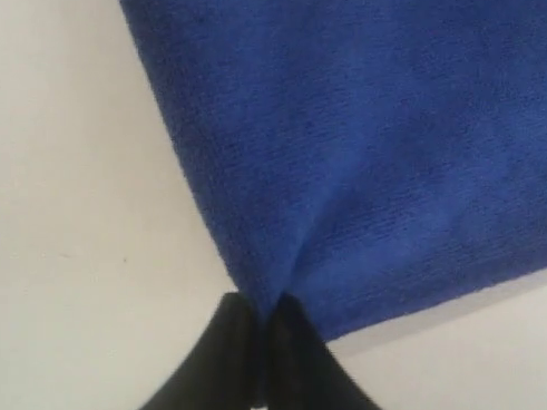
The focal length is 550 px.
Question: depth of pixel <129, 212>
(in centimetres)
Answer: 15.2 centimetres.

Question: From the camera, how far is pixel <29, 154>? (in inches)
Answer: 5.8 inches.

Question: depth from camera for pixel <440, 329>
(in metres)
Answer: 0.163 metres.

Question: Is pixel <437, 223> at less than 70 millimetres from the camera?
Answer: No.

